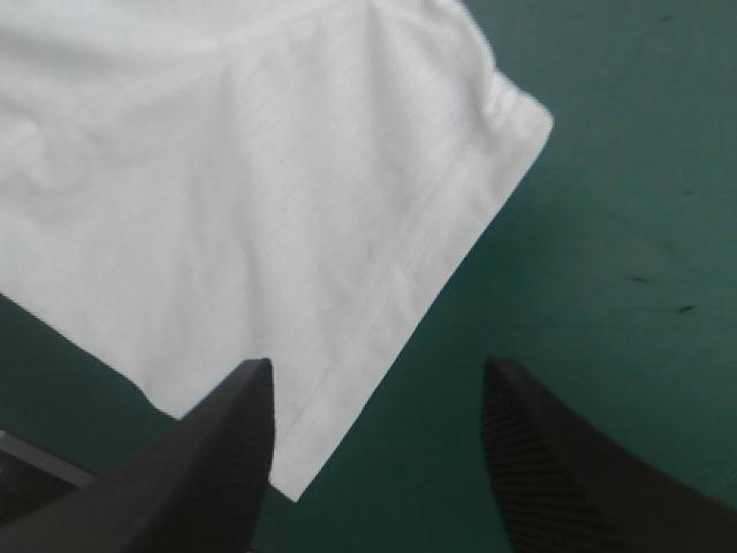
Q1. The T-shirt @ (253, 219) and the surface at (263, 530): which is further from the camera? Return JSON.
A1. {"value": "surface at (263, 530)"}

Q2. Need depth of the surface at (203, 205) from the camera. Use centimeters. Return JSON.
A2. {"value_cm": 22.1}

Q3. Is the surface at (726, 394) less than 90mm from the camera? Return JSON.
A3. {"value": false}

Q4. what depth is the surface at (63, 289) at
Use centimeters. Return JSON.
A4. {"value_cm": 23.7}

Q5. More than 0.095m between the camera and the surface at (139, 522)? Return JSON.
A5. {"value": false}

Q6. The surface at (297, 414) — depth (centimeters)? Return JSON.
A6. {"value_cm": 23.6}

